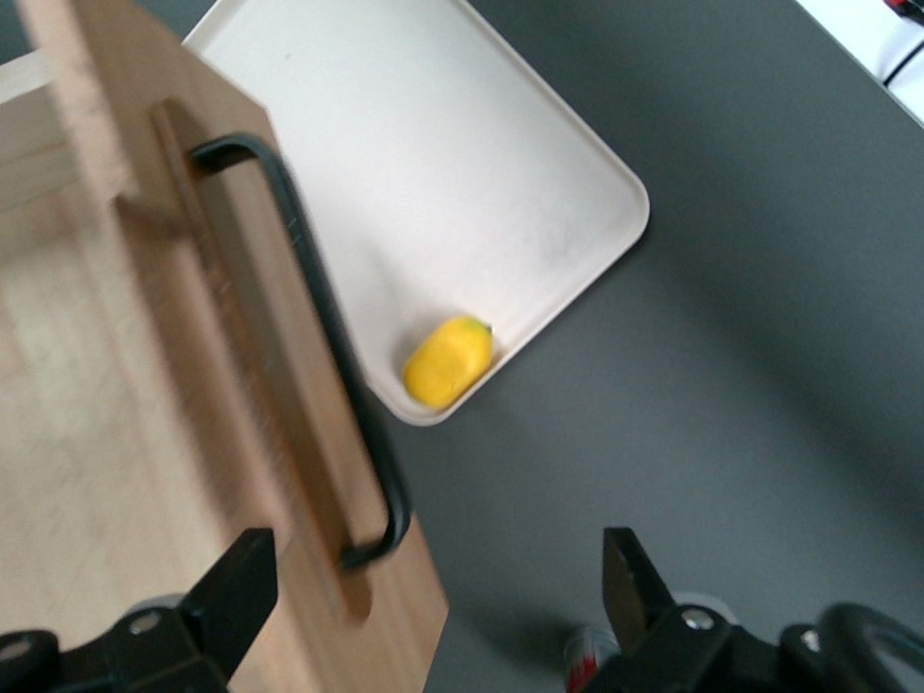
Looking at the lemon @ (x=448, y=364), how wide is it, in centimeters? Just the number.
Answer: 4.9
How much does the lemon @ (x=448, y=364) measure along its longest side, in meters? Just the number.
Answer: 0.080
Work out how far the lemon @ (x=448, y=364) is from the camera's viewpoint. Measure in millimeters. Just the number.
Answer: 422
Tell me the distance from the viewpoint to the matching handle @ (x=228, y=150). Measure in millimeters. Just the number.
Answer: 196
